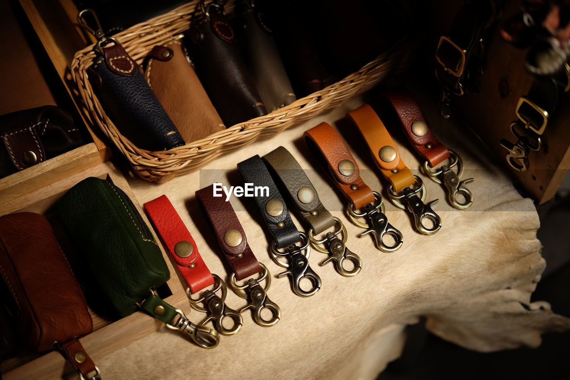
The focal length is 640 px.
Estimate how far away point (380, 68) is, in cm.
54.5
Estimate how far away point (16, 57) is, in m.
0.585
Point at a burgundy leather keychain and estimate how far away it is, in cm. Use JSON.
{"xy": [239, 256], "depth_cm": 50.7}
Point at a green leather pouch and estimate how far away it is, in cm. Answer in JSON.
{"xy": [113, 242], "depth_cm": 46.7}
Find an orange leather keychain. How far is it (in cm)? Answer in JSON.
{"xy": [395, 169], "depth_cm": 53.9}
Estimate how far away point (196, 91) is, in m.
0.553
